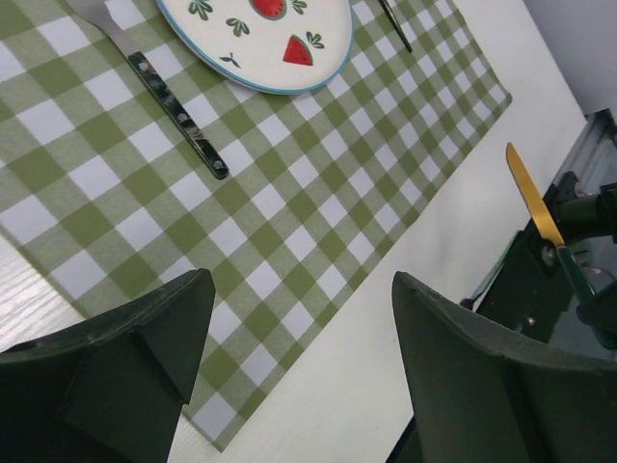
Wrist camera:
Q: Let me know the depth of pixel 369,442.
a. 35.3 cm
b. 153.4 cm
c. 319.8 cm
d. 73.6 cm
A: a
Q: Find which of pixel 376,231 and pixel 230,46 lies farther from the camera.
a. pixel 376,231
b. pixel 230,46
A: a
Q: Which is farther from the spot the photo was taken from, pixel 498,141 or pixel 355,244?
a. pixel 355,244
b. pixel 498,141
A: b
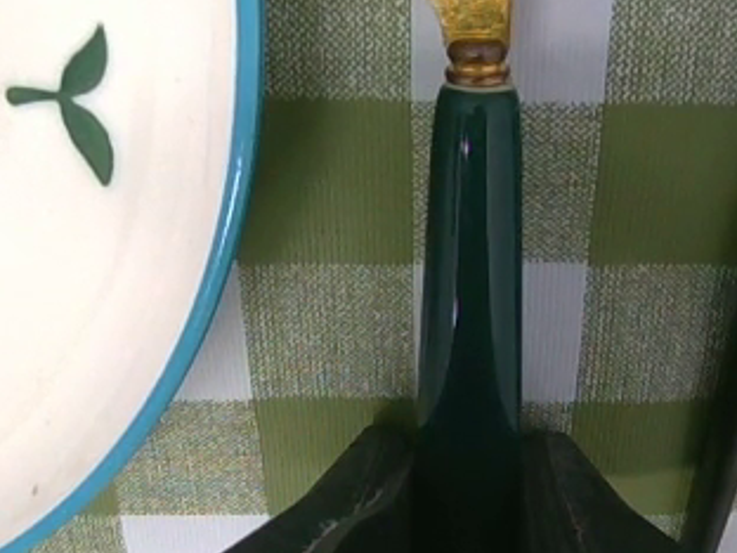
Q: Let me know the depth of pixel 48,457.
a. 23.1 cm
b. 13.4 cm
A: b
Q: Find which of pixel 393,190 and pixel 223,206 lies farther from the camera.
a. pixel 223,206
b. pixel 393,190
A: b
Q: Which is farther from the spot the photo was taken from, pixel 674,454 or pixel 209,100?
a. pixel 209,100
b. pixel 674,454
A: b
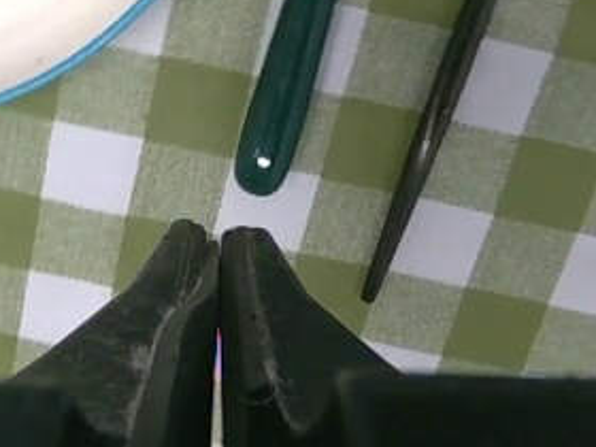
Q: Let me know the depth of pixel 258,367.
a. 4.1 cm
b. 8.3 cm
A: b
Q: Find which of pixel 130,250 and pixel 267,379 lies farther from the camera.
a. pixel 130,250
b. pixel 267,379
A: a
